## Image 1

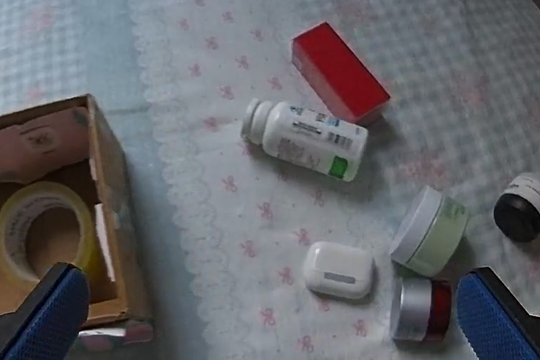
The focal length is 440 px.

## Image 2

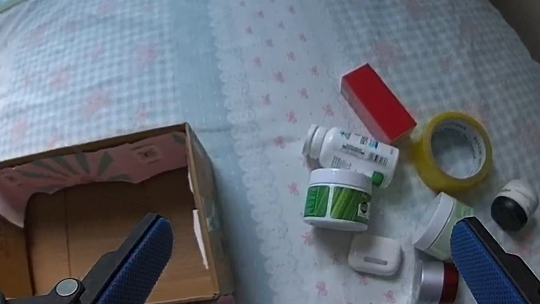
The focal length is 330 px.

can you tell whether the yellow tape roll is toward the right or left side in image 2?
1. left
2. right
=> 2
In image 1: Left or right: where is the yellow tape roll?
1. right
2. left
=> 2
